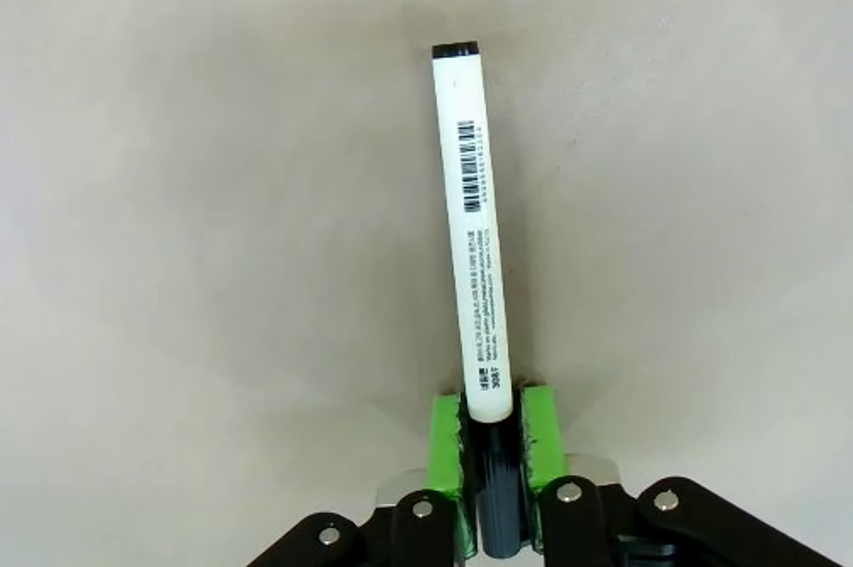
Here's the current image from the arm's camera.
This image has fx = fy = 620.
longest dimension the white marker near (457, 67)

8.2 cm or so.

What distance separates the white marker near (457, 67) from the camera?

Around 12.2 cm.

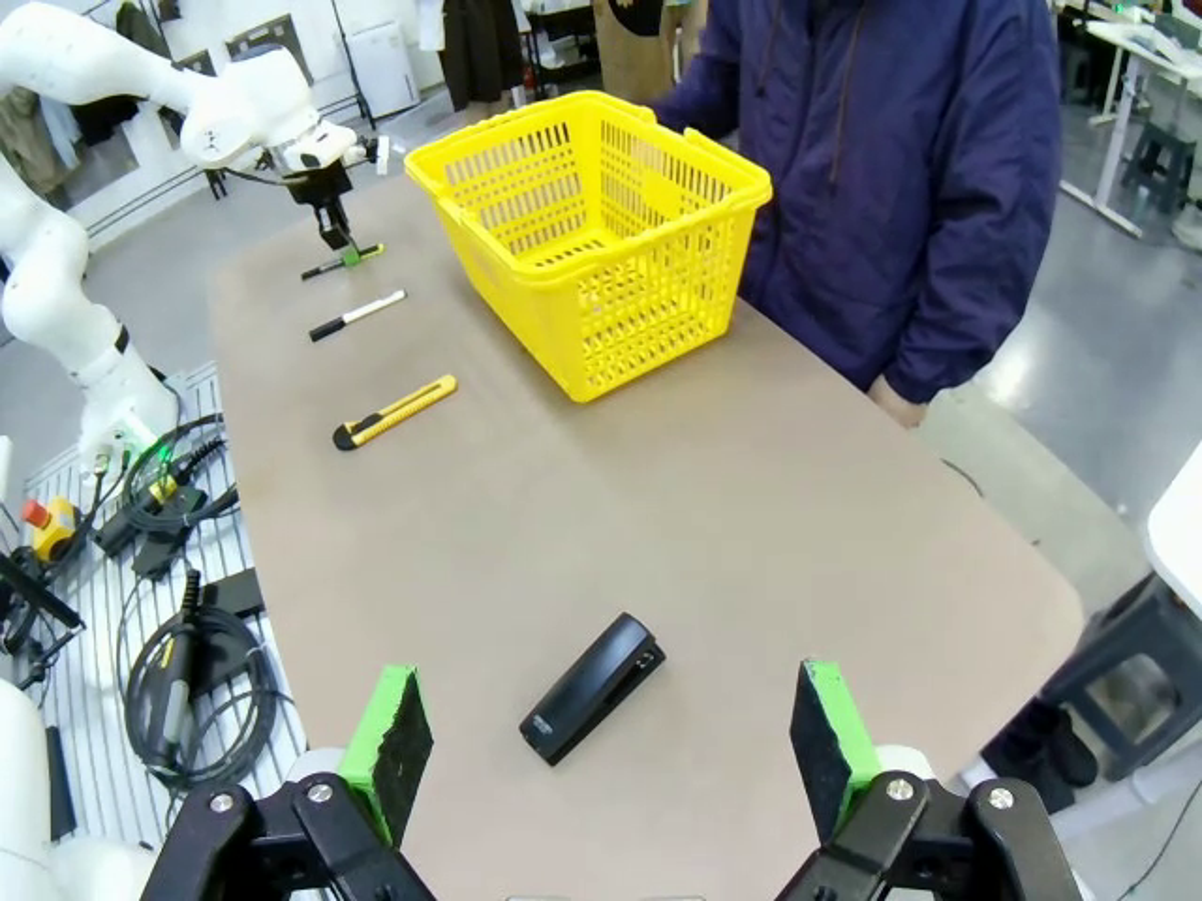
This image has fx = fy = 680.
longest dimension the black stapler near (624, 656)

11.3 cm or so.

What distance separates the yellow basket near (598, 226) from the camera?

Around 85.7 cm.

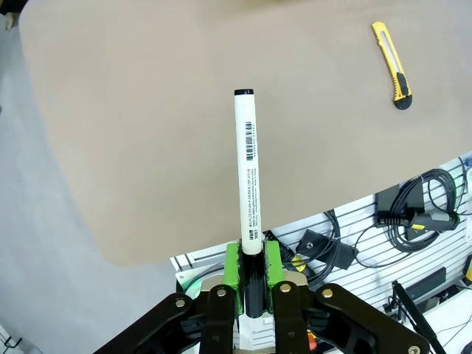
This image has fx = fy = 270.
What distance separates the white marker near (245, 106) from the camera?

Around 11.6 cm.

